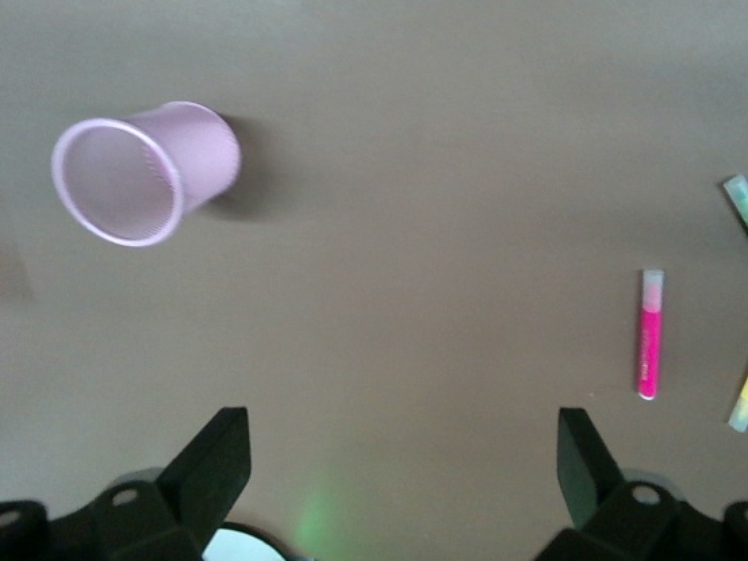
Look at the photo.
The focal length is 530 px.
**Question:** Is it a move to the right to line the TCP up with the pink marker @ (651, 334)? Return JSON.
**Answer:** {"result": true}

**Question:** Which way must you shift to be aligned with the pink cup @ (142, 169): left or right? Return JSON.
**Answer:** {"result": "left"}

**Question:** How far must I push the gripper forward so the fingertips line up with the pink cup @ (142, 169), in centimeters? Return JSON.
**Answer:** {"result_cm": 28}

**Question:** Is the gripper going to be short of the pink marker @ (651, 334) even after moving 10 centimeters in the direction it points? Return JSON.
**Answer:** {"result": true}

